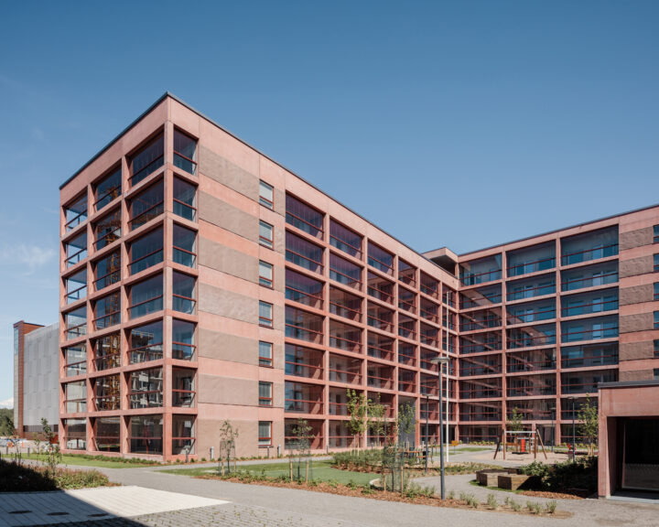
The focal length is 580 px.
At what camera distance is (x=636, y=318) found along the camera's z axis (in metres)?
65.9

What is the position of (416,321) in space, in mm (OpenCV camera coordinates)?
(10953, 7283, 72312)

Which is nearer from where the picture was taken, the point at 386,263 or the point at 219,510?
the point at 219,510

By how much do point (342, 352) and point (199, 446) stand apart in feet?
67.6

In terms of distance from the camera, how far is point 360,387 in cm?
5919

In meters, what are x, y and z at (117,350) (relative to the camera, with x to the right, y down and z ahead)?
(-17.61, 7.27, 47.97)

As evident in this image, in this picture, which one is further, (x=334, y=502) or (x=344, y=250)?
(x=344, y=250)

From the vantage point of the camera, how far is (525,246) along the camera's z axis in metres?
77.7

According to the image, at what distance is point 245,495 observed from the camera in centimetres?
2031

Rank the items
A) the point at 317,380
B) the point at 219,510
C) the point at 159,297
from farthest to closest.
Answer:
the point at 317,380 → the point at 159,297 → the point at 219,510

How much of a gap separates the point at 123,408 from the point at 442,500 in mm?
30038

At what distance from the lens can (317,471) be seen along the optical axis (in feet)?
103

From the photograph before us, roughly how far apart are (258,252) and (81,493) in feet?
96.8

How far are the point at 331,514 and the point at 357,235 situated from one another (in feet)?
158

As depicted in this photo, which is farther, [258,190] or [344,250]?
[344,250]

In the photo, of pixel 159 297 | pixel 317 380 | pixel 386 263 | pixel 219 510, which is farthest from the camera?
pixel 386 263

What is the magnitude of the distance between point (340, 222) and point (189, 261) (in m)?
21.3

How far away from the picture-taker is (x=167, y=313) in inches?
1559

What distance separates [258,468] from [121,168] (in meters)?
28.6

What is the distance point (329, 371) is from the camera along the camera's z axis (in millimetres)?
56156

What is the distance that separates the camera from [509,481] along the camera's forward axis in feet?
77.5

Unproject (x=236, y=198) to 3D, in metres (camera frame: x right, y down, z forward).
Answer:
(-7.47, -5.26, 46.41)

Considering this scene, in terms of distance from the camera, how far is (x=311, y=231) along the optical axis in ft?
186
